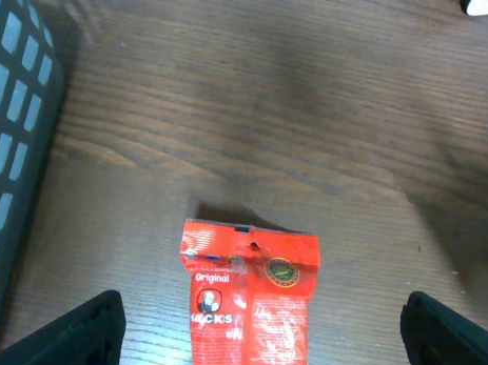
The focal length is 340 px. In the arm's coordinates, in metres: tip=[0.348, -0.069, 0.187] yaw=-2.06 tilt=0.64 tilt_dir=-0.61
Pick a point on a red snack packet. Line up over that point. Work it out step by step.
Red snack packet: at (252, 264)
Spot straight below the gripper: (237, 274)
Offset right in the picture ≈ 0.011 m
Offset up in the picture ≈ 0.007 m
Picture right, in the arm's axes = (cos(yaw), sin(yaw)) = (cos(-2.06), sin(-2.06)) = (-0.470, -0.883)
Picture up, in the arm's axes = (-sin(yaw), cos(yaw)) = (0.883, -0.470)
Move = offset right × picture right + offset up × picture up = 0.011 × (-0.470, -0.883) + 0.007 × (0.883, -0.470) = (0.001, -0.013) m
Target = tip + move = (0.348, -0.069) + (0.001, -0.013) = (0.349, -0.082) m
Length of the move = √(0.001² + (-0.013)²) = 0.013 m
Lined up before the move (within 0.02 m)? 0.013 < 0.02, so yes
